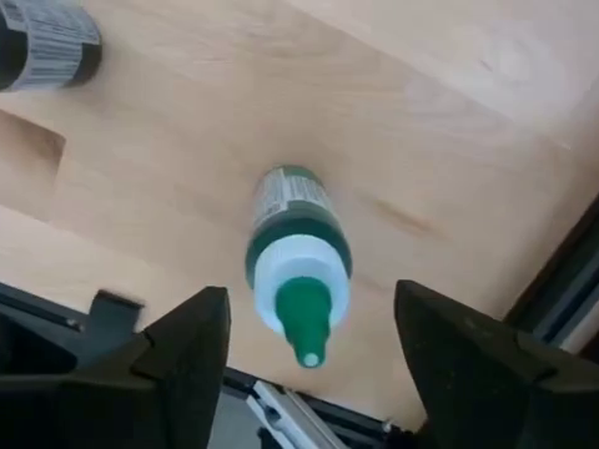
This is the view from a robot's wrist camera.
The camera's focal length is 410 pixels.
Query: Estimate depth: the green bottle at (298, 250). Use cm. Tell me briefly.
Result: The depth is 11.0 cm.
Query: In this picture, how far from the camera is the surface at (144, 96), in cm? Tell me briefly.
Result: It's 17.7 cm away.
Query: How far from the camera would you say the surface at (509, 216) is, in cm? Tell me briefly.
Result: I'd say 21.0 cm.
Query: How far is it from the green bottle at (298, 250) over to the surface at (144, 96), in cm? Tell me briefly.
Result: 11.6 cm or so.
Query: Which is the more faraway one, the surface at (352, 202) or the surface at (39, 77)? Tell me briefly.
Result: That's the surface at (352, 202).
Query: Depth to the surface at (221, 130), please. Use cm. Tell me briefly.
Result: 18.5 cm from the camera.
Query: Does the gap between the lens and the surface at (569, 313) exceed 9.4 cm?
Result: yes
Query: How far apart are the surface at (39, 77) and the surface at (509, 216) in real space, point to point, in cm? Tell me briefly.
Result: Best guess: 21.5 cm.
